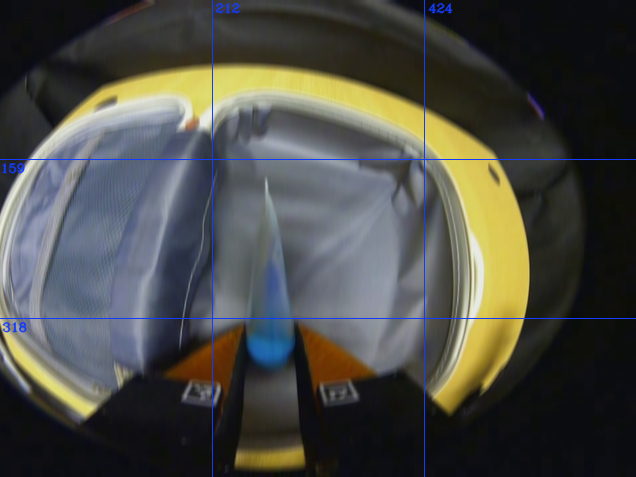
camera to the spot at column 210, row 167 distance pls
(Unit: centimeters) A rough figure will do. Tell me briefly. About 11 cm.
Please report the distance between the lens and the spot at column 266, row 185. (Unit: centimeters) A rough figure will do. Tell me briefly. Approximately 16 cm.
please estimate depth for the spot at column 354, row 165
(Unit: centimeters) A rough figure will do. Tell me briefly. It's 20 cm away.
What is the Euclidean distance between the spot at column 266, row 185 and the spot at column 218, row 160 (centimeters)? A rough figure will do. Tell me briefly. Approximately 5 cm.
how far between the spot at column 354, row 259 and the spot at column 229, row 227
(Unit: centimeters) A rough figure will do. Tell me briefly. The distance is about 10 cm.
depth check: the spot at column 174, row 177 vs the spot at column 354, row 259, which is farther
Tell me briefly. The spot at column 354, row 259 is farther.
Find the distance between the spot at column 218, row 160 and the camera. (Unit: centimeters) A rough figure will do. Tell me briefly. About 13 cm from the camera.
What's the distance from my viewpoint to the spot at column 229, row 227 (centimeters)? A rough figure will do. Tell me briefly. Looks like 14 cm.
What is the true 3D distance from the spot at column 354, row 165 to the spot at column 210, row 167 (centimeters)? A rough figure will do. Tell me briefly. They're about 14 cm apart.
